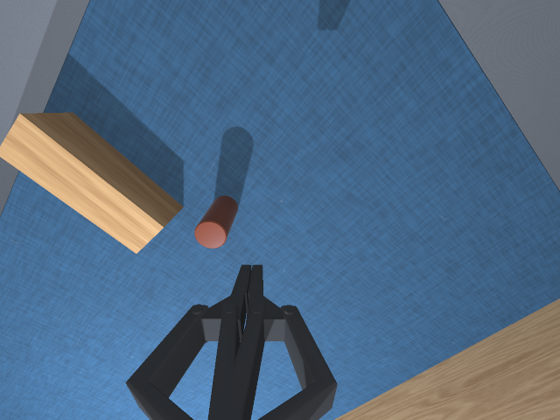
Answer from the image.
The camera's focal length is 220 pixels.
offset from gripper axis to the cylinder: 3.8 centimetres to the left / 0.1 centimetres up
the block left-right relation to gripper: Left
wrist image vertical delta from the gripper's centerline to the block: 3.9 centimetres up
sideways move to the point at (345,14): 7.1 centimetres to the right
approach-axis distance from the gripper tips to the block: 7.8 centimetres
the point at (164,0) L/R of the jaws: Left
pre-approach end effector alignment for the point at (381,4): 10.1 centimetres to the right / 16.7 centimetres up
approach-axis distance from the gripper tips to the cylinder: 6.3 centimetres
